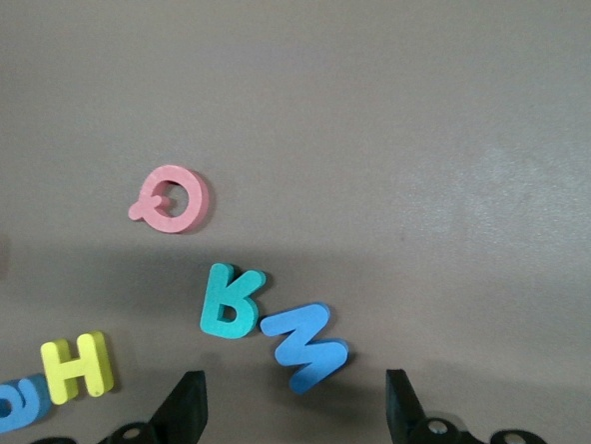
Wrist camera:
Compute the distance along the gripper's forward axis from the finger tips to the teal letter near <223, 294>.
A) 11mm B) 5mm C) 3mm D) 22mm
D
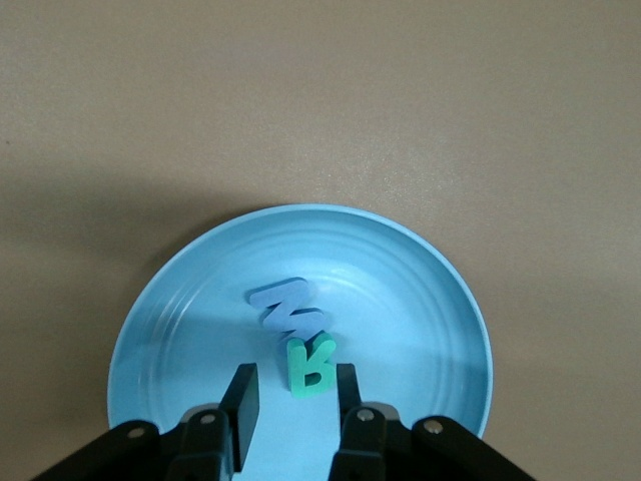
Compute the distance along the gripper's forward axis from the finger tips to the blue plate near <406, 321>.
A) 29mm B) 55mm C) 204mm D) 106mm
B
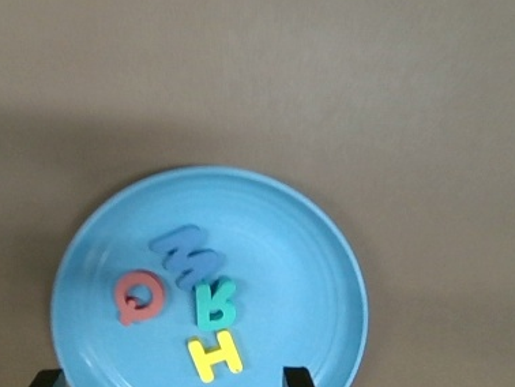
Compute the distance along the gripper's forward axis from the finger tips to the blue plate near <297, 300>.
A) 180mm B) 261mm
A
